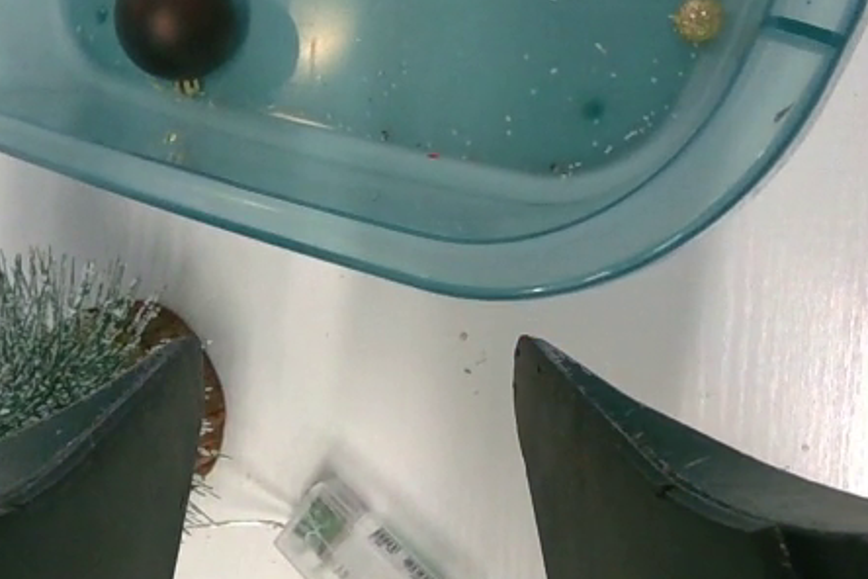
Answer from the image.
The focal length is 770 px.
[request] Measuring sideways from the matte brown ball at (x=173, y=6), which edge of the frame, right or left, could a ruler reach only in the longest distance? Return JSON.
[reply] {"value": "right"}
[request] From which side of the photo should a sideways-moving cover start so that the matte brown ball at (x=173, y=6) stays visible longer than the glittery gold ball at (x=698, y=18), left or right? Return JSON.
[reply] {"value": "right"}
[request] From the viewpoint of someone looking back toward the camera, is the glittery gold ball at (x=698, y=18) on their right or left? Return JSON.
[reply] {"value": "left"}
